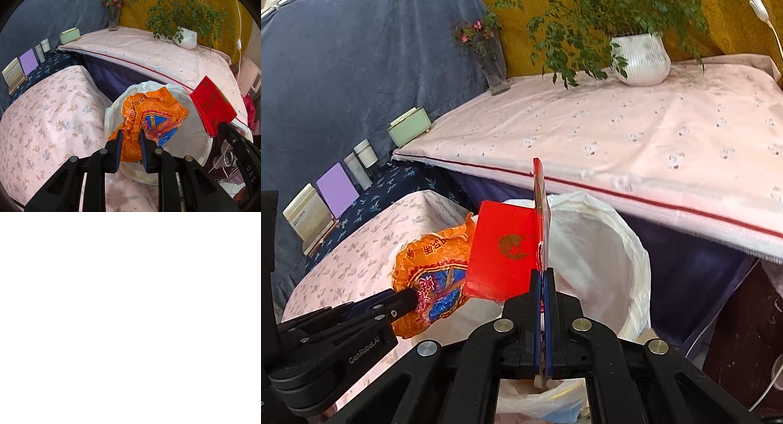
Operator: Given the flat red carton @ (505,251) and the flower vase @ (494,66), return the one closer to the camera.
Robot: the flat red carton
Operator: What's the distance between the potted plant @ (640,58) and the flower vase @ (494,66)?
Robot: 799 millimeters
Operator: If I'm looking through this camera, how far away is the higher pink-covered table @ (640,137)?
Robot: 315 millimeters
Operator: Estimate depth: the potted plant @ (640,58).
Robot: 442 millimeters
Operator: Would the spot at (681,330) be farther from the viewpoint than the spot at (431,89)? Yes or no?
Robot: no
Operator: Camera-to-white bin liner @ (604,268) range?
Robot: 305 millimeters
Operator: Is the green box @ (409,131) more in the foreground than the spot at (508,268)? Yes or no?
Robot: no
